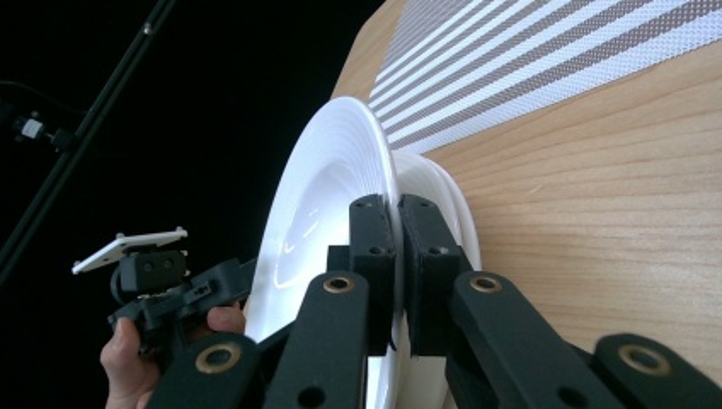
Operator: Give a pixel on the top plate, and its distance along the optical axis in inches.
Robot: (319,222), 9.5in
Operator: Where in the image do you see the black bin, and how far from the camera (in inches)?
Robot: I can't spot any black bin.
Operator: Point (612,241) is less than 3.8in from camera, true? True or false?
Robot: false
